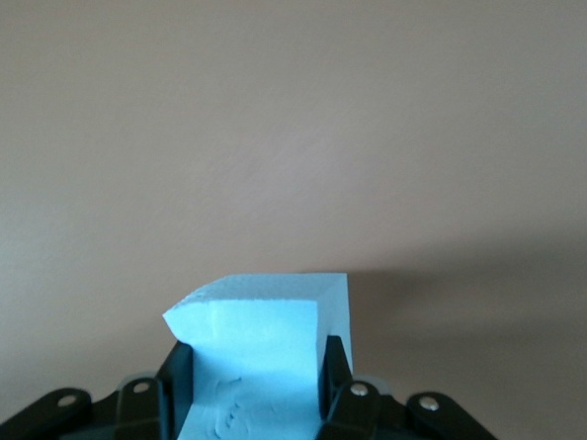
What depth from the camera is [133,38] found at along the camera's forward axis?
0.897ft

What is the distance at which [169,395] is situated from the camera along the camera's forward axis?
121mm

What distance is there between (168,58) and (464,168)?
21.3cm

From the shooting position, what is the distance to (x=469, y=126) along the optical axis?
229 millimetres

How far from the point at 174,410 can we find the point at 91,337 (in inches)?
7.75

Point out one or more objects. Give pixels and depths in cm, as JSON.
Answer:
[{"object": "block", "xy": [266, 362], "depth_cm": 13.3}]

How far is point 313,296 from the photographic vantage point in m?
0.138

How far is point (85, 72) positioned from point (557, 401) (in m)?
0.381

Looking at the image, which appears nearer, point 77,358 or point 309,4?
point 309,4

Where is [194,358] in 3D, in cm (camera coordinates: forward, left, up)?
(14.0, 3.6, -5.1)

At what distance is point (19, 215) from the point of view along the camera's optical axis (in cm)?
29.5

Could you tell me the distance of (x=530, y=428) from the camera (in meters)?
0.225

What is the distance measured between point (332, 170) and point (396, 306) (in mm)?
94

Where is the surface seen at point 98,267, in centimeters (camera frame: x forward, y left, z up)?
(28.1, 14.5, -3.5)

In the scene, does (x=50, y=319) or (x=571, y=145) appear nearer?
(x=571, y=145)

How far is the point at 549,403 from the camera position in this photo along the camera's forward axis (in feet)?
0.731

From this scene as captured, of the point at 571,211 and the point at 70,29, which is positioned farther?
the point at 70,29

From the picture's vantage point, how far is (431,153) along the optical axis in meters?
0.234
